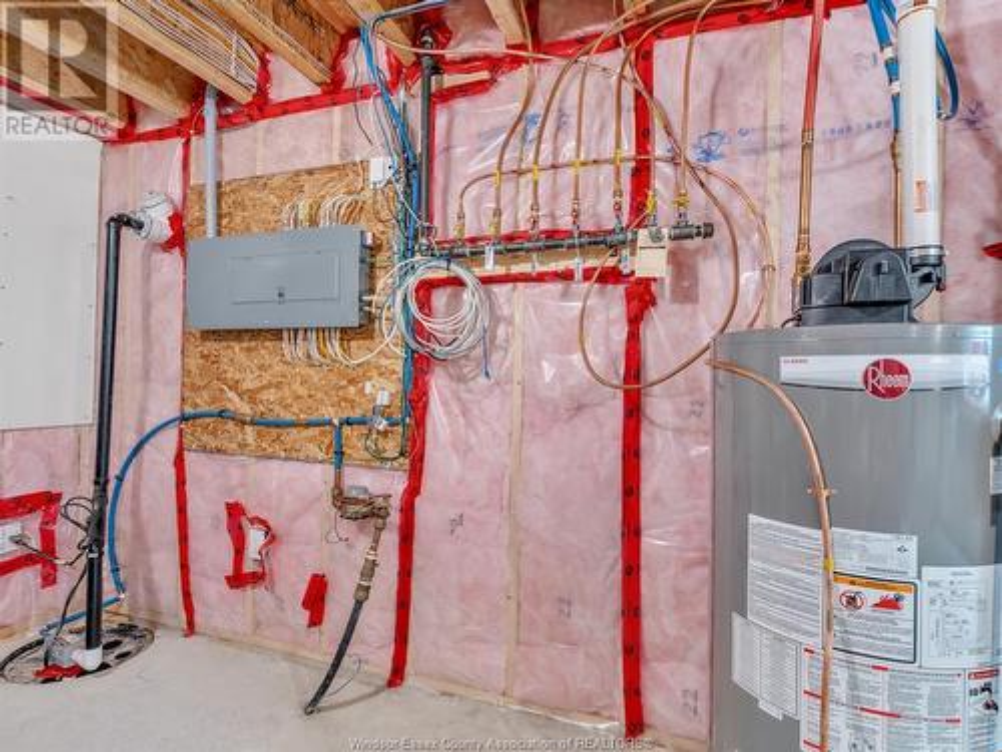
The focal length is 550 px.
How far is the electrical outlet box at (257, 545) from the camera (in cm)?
218.4
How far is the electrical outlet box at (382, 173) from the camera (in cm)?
202.3
